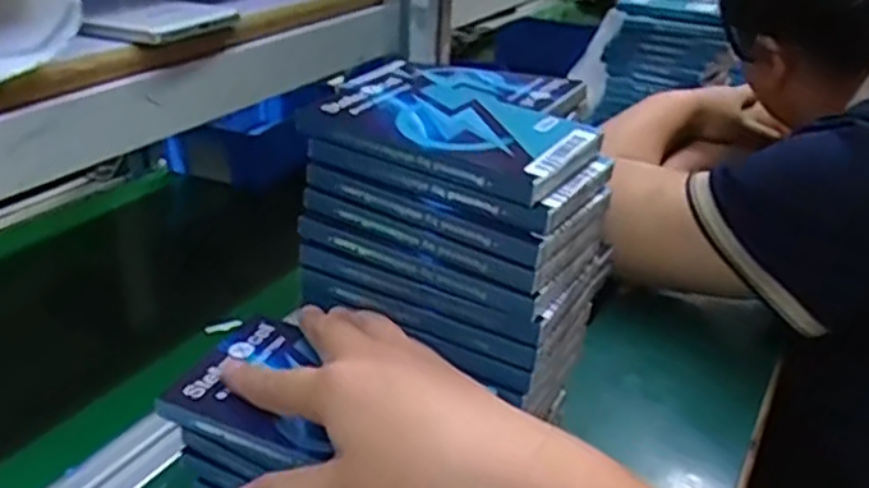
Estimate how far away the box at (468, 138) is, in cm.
40.4
